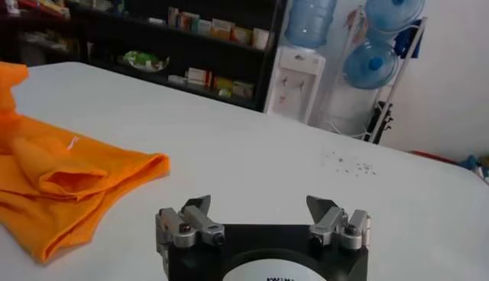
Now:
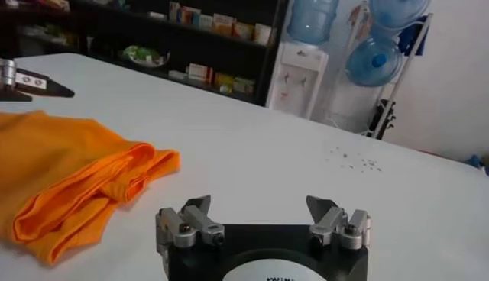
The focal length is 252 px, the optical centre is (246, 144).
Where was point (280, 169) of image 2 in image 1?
[277, 175]
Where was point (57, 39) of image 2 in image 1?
[57, 45]
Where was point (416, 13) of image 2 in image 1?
[411, 17]
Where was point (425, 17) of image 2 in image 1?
[420, 21]
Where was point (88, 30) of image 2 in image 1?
[88, 36]
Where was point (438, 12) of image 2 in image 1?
[432, 15]
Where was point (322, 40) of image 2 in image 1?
[319, 43]
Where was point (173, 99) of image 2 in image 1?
[174, 107]
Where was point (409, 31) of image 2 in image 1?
[405, 34]
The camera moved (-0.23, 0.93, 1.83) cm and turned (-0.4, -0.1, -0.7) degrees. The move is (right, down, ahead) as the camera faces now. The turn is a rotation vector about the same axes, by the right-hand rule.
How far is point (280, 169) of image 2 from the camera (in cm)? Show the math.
Same point in image 1: (277, 175)
Lens distortion: small
With the camera's turn undone = (277, 175) rotated by (0.4, 0.1, 0.7) degrees = (277, 174)
Parallax in y = 174 - 169 = 5 px, too small to triangulate
Estimated depth ≈ 44.8 cm
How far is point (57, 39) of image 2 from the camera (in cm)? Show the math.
Same point in image 1: (57, 45)
Lens distortion: small
With the camera's turn undone = (57, 45) rotated by (0.4, 0.1, 0.7) degrees = (58, 41)
Parallax in y = 41 - 39 = 2 px, too small to triangulate
Estimated depth ≈ 215.5 cm
